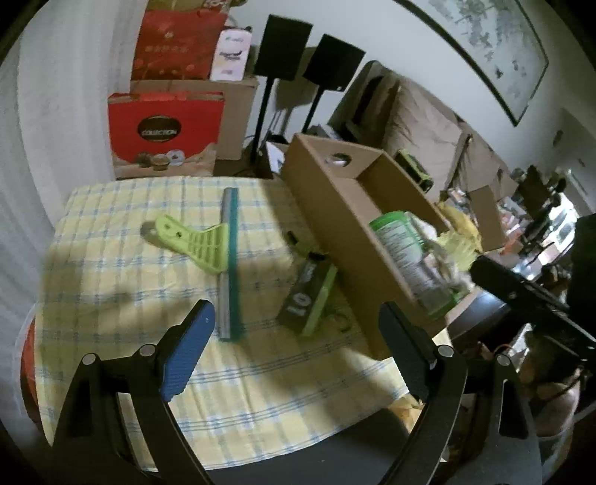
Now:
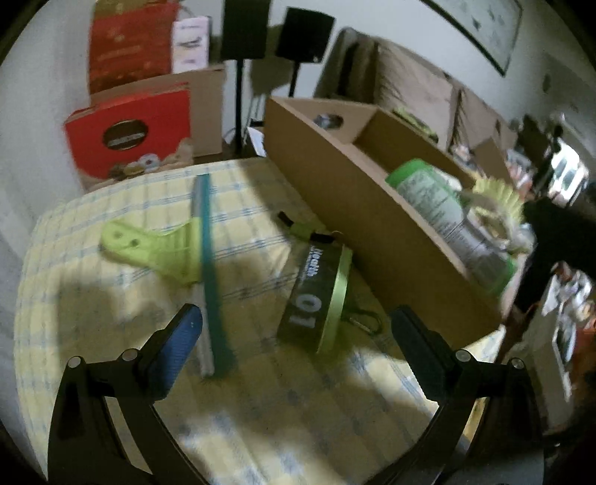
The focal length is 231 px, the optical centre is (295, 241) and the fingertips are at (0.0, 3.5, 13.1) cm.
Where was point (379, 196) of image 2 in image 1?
[360, 234]
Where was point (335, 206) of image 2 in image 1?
[330, 234]
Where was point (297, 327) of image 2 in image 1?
[292, 314]
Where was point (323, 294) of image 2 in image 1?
[312, 296]
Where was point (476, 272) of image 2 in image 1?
[421, 299]
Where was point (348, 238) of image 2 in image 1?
[335, 259]
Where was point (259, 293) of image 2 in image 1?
[267, 287]
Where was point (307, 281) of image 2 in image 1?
[302, 285]
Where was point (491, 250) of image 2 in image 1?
[437, 285]
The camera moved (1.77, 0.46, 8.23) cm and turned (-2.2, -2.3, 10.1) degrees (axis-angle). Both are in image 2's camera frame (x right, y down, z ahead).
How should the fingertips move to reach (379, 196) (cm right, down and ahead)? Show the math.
Same point in image 1: (360, 234)
Lens distortion: too large to triangulate
Depth by eye ≈ 17.4 cm
Right of the camera ≈ 6.7 cm
Down from the camera ≈ -3.7 cm
From the fingertips = (right, down, depth) − fingertips = (6.7, -3.7, 17.4) − (0.0, 3.5, 13.1) = (6.7, -7.2, 4.3) cm
Would closing now pinch that exact spot? no
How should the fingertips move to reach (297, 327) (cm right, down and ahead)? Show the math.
Same point in image 1: (292, 314)
Lens distortion: small
Without the rotation = (292, 314) rotated by (2.2, 2.3, -10.1) degrees = (313, 303)
Shift in y = 303 − 327 = -24 px
Pixels from centre = 303 − 241 = 62 px
Depth = (focal length × move down − pixels from centre × move ahead) / shift = (231 × 0.46 − 62 × 8.23) / (-24) = (106.26 − 510.26) / (-24) = -404 / (-24) = 16.8 cm
Right of the camera ≈ 0.2 cm
Down from the camera ≈ 6.6 cm
From the fingertips = (right, down, depth) − fingertips = (0.2, 6.6, 16.8) − (0.0, 3.5, 13.1) = (0.2, 3.1, 3.7) cm
Would closing now pinch that exact spot? no
